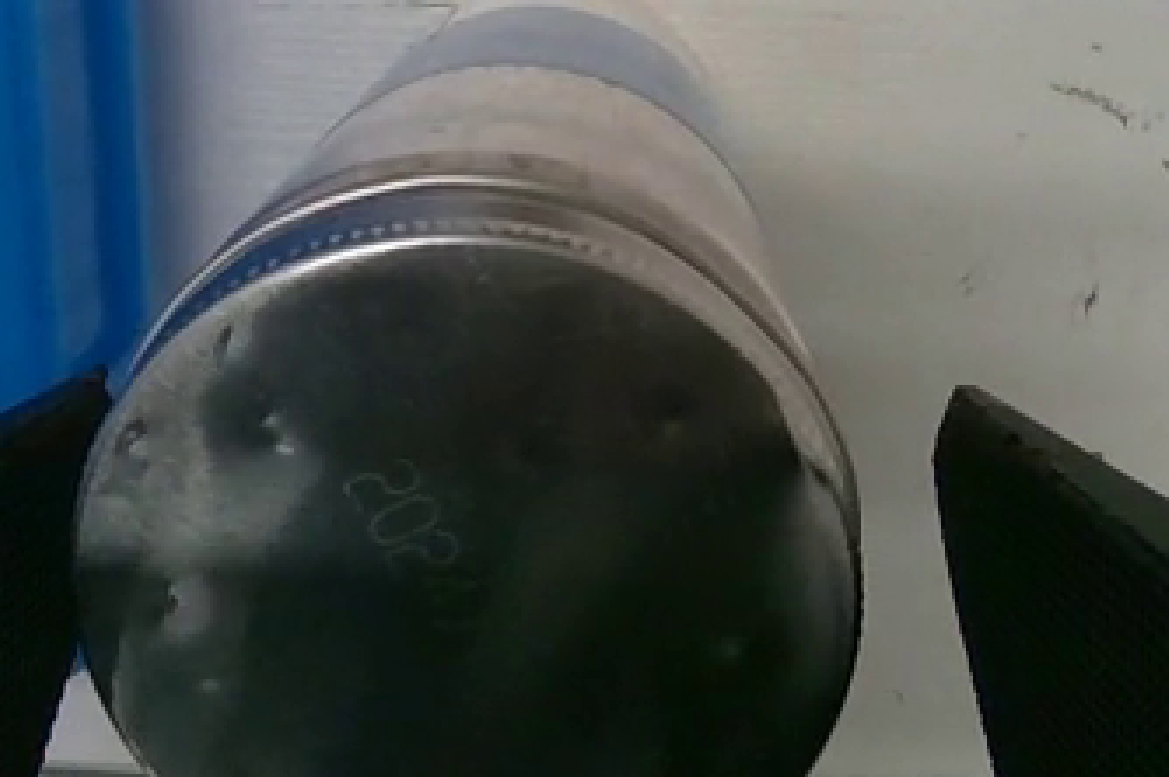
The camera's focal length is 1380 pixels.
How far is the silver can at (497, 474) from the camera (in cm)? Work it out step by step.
True span ≈ 5.7 cm
Opposite edges: (85, 633), (804, 357)
Span in the image = √((804 - 85)² + (633 - 357)²) = 770 px
Depth = focal length × true span / span in the image = 1380 × 5.7 / 770 = 10.2 cm
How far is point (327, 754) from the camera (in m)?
0.102
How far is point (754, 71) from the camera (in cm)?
23.5
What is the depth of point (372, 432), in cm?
9.4
